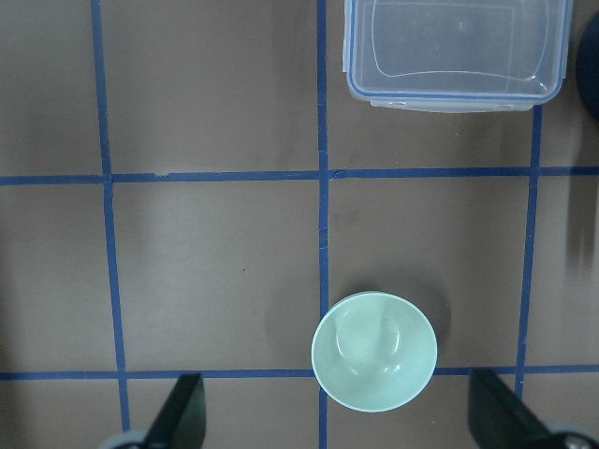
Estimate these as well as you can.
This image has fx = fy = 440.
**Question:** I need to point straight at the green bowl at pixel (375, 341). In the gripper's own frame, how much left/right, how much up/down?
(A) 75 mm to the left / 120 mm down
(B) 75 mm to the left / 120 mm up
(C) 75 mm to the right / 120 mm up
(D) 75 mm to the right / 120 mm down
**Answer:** D

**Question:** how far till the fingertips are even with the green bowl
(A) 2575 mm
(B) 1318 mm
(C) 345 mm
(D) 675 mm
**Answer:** C

